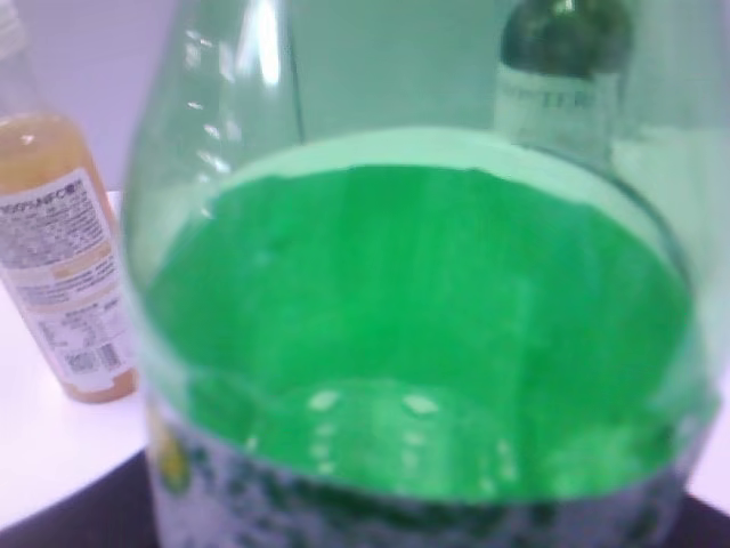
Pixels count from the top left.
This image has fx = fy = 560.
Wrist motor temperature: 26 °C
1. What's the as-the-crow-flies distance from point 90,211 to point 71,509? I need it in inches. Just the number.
7.2
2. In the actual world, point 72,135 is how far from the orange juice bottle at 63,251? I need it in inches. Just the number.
1.8
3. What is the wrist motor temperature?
26 °C
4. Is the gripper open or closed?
It looks open, with dark parts at the two lower corners on either side of the nearest object.
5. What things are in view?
A large clear green bottle up close, a bottle of orange-coloured drink, and a dark-topped bottle with a pale label, on a white surface.
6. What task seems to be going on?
Reaching for or grasping a bottle
